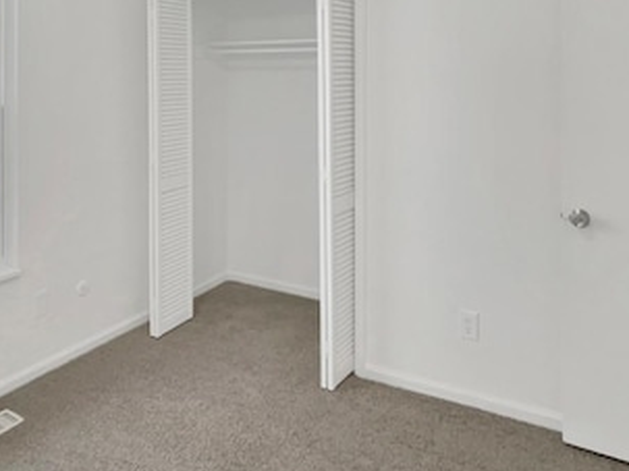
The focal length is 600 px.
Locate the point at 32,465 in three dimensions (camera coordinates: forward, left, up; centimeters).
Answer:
(250, 112, -89)

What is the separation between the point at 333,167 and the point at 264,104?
5.33ft

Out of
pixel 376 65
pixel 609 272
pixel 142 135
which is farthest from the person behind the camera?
pixel 142 135

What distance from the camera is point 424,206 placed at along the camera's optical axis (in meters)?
2.90

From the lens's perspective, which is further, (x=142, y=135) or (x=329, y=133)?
(x=142, y=135)

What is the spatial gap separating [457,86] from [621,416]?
59.5 inches

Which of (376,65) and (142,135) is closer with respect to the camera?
(376,65)

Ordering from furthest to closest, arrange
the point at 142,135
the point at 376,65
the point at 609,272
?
1. the point at 142,135
2. the point at 376,65
3. the point at 609,272

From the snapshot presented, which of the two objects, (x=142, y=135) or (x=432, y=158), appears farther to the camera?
(x=142, y=135)

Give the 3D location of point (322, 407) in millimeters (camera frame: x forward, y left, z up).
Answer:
(2914, -39, -782)

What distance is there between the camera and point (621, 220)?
2.34 meters

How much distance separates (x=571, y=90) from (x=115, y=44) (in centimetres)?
244

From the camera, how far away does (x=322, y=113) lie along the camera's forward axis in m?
2.79

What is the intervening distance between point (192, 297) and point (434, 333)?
1.69m

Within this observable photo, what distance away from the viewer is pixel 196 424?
2.78 meters

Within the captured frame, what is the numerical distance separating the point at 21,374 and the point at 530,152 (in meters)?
2.68

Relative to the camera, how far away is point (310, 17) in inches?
156

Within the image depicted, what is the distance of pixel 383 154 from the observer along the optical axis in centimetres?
296

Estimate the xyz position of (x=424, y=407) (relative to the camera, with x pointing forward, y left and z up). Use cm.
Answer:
(293, -51, -78)

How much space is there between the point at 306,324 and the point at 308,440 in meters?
1.25

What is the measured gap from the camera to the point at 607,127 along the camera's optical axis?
230 cm

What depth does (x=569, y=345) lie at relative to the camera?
8.35 ft

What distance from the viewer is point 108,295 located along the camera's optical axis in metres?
3.58
